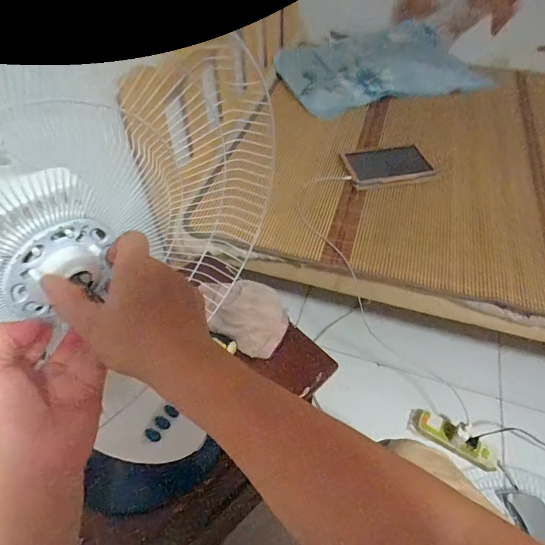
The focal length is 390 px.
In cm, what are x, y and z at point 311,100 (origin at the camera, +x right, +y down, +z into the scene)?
(13.1, -57.5, 131.7)

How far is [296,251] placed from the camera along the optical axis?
2.959 ft

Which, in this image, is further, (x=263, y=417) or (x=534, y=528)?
(x=534, y=528)

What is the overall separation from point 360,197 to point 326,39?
75.0cm

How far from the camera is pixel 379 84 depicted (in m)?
1.370

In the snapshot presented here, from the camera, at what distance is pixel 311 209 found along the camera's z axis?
986mm

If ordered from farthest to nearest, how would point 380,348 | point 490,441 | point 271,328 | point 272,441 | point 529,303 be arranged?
point 380,348, point 490,441, point 529,303, point 271,328, point 272,441

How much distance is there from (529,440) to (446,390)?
0.667 feet

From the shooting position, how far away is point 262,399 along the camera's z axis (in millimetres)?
272

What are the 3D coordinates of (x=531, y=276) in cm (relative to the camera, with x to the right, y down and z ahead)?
(52.4, 0.9, 79.7)

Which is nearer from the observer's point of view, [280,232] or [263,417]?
[263,417]

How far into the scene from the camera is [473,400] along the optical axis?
105.8 cm

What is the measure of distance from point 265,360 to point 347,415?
656 mm

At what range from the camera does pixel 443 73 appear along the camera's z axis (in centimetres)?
140.4

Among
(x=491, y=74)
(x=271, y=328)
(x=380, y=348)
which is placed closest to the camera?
(x=271, y=328)

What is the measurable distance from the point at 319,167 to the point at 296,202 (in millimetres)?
137

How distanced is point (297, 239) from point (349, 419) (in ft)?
1.888

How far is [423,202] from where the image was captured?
1021 millimetres

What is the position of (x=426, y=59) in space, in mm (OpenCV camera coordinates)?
(567, -788, 1451)

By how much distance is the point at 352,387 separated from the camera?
3.777 feet

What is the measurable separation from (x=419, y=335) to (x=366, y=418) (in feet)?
0.946

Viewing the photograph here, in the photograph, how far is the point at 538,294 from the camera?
0.790 metres

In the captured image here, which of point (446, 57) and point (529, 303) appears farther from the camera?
point (446, 57)
